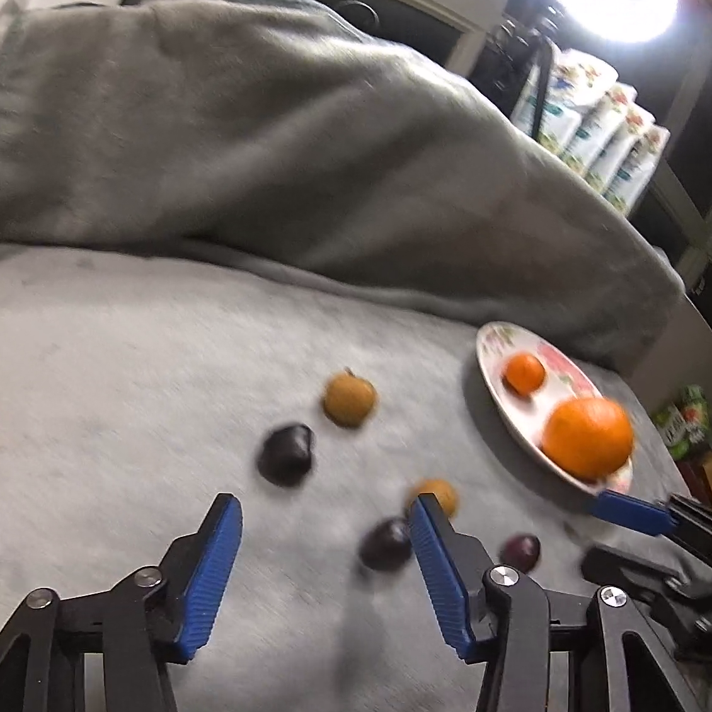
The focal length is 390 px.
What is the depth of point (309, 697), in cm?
11.1
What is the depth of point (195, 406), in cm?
18.5
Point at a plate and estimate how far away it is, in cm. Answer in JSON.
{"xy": [499, 339], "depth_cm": 30.6}
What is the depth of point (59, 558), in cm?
11.2
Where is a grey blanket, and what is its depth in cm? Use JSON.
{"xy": [304, 143], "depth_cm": 21.3}
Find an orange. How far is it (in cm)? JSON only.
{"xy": [587, 433], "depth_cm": 21.0}
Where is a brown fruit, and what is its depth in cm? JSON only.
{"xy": [350, 399], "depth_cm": 20.3}
